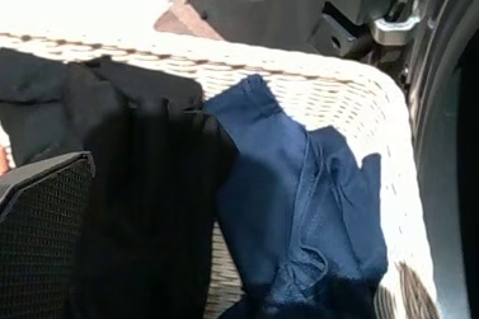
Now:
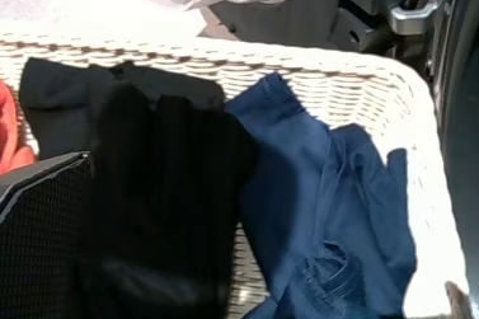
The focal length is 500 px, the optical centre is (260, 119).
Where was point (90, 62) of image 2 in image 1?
[66, 56]
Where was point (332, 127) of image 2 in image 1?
[308, 129]
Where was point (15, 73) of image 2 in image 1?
out of view
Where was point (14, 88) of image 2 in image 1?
out of view
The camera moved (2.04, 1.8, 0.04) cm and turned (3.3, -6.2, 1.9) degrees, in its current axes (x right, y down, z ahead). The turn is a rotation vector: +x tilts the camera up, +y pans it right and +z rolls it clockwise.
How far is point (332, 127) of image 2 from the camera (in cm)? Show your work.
Same point in image 1: (308, 129)
Lens distortion: small
Without the rotation = (308, 129) rotated by (-3.3, 6.2, -1.9) degrees = (364, 156)
Disparity in x = 364 − 332 = 32 px
Pixels from centre = 364 − 260 = 104 px
Depth = (focal length × move right − pixels from centre × move ahead) / disparity = (500 × 2.04 − 104 × 0.04) / 32 = (1020 − 4.16) / 32 = 1015.84 / 32 = 31.7 cm
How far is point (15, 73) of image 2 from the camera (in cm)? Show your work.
Same point in image 1: out of view, so can't triangulate
Depth ≈ 31.8 cm
